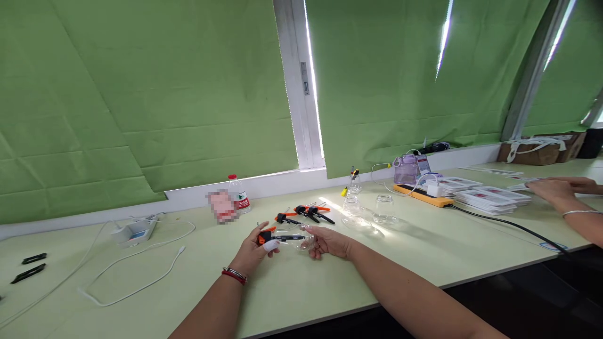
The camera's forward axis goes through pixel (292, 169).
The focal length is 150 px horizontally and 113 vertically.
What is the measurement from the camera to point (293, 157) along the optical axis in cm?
78.5

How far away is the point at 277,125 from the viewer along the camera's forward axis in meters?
0.708

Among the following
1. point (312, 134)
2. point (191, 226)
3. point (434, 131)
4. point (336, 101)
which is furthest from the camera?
point (434, 131)

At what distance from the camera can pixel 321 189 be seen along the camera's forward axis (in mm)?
868

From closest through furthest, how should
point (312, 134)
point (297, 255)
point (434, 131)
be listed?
point (297, 255) → point (312, 134) → point (434, 131)

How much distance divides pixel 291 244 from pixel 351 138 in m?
0.696

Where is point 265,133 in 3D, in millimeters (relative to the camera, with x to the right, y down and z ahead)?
(-128, -220, 703)

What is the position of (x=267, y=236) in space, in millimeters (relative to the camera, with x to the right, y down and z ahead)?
(-61, 214, 362)

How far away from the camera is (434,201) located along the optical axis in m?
0.551

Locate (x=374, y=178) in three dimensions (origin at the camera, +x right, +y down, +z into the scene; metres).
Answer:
(0.486, 0.069, 0.898)

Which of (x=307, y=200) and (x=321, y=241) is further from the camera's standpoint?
(x=307, y=200)

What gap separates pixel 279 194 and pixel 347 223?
1.356 ft

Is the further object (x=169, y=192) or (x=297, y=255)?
(x=169, y=192)

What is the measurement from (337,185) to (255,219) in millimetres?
513

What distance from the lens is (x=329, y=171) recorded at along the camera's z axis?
2.706 feet

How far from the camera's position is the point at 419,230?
0.441 metres

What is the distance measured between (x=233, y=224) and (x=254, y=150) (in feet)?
1.414

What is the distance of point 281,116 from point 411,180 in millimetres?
784

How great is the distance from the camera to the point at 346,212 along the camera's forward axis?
57.5 cm

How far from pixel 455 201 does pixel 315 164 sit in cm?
60.0

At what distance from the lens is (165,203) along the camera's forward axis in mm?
756

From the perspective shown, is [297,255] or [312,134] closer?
[297,255]

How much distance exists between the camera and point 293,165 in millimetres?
807
